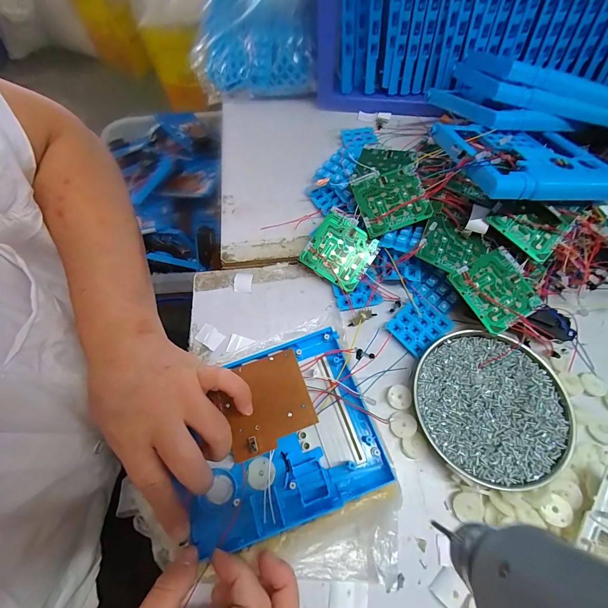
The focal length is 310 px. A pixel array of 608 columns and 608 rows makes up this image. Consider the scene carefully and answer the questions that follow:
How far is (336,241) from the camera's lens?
0.35 m

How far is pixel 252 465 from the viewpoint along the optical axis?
0.25m

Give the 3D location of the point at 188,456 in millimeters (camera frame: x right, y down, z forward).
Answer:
(-77, 102, 208)

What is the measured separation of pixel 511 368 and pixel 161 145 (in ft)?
3.08

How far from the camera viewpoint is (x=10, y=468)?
0.684ft

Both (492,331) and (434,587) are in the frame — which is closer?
(434,587)

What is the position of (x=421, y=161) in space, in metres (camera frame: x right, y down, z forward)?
(0.135, -0.163, 0.357)

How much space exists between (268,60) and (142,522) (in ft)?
1.96

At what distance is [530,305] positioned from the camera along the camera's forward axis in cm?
30.8

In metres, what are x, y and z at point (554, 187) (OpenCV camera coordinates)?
(0.240, -0.111, 0.298)

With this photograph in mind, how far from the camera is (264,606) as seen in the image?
185 millimetres

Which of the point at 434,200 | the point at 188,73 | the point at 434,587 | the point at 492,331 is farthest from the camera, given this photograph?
the point at 188,73

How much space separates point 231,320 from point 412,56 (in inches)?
17.63

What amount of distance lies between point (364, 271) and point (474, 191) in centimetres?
14.2

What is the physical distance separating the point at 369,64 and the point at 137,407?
54.2cm

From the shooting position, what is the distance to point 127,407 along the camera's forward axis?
0.700ft

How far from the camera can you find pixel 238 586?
7.48 inches

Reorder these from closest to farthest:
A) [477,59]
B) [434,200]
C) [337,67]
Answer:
[434,200] < [477,59] < [337,67]

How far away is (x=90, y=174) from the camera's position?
0.28 metres

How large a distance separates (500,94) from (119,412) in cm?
48.0

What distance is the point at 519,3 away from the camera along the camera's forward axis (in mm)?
396

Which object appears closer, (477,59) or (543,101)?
(543,101)
